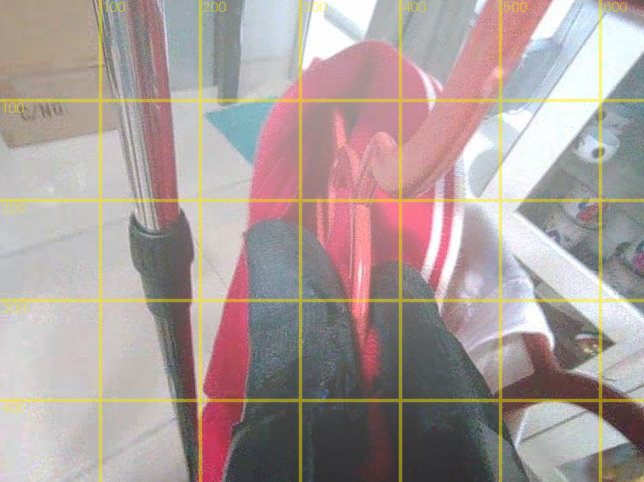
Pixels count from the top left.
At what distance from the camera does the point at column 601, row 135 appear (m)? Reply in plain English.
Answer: The point at column 601, row 135 sits about 0.565 metres away.
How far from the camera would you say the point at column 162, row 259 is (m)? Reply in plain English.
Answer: Depth: 0.209 metres.
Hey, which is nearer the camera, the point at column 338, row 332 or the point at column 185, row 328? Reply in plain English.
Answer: The point at column 338, row 332 is nearer.
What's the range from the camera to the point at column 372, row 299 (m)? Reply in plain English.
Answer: It's about 0.076 metres away.
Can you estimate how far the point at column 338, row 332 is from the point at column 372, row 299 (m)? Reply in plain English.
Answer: Around 0.016 metres, point to point.
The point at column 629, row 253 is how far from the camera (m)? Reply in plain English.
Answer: 0.643 metres, roughly.
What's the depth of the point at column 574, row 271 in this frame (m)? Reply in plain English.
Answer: It's roughly 0.640 metres from the lens.
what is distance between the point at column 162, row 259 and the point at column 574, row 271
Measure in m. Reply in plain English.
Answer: My estimate is 0.638 metres.
